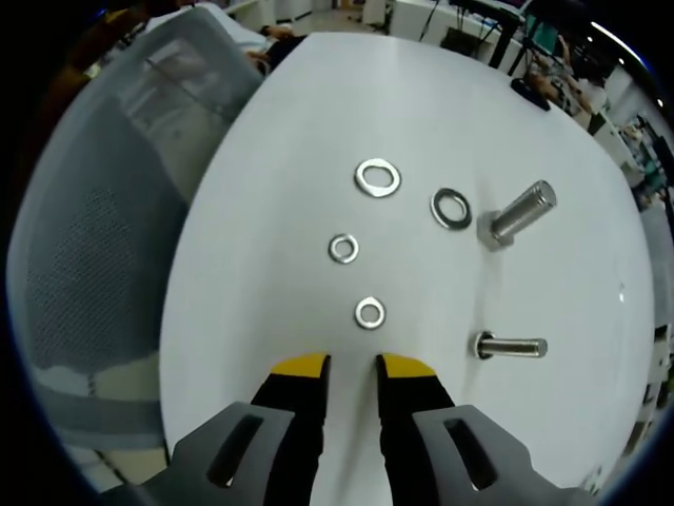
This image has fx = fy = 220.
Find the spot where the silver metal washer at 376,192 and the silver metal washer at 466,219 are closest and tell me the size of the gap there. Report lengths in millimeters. 25
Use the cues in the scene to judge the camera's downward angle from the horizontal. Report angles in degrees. 72
